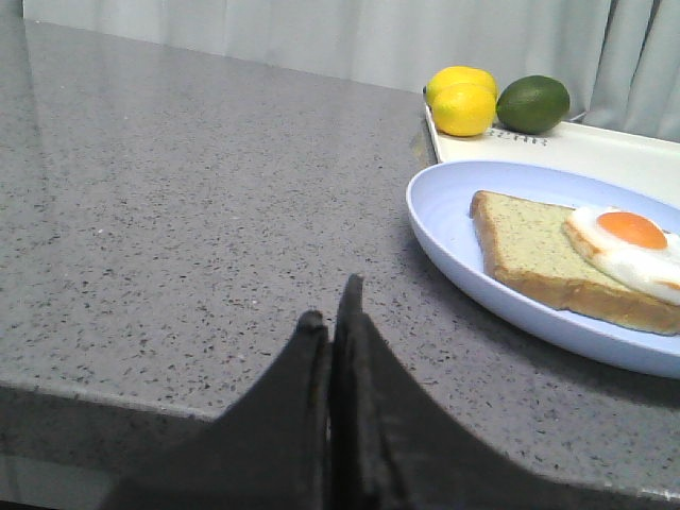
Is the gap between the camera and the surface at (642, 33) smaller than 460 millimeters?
no

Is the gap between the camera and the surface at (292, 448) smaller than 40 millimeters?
no

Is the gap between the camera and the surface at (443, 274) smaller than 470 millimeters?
yes

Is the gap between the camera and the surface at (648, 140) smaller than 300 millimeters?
no

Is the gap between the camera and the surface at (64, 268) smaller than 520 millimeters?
yes

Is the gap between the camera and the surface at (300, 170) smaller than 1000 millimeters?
yes

